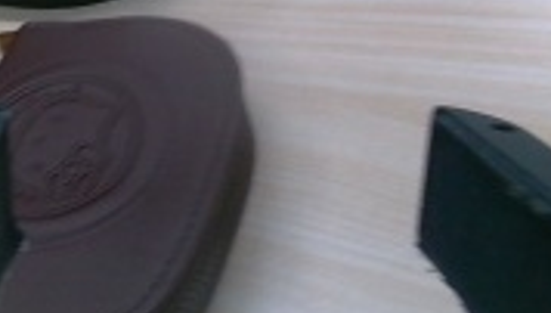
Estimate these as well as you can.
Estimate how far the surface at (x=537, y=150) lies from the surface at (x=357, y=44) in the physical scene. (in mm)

Best guess: 131 mm.

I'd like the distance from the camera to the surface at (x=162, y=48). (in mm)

That's 191 mm.

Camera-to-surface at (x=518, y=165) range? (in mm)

Approximately 86 mm.

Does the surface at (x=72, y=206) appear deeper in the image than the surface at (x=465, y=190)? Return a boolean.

true

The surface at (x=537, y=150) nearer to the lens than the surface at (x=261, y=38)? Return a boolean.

true

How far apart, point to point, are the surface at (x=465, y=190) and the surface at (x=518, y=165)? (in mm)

~9 mm

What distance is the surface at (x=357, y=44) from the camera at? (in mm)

217 mm.

